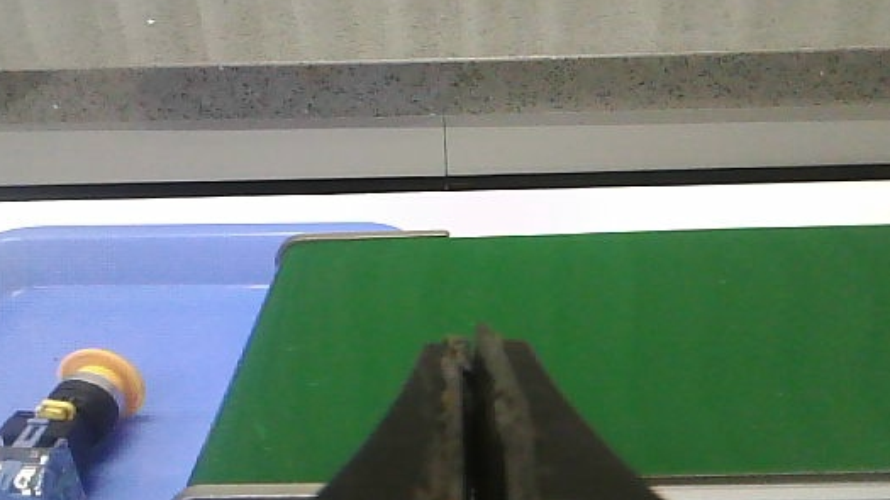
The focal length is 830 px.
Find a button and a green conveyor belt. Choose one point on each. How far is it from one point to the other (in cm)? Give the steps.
Button: pixel (53, 431), depth ≈ 32.5 cm
Green conveyor belt: pixel (638, 346), depth ≈ 30.6 cm
Difference in the image plane ≈ 22.6 cm
Depth difference = 32.5 - 30.6 = 1.9 cm
Total distance = √(difference in the image plane² + depth difference²) = √(22.6² + 1.9²) = 22.7 cm
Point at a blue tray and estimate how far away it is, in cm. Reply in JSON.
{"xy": [127, 312], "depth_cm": 45.5}
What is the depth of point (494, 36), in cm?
57.5
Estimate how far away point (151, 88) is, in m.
0.551
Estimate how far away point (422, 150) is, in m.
0.574
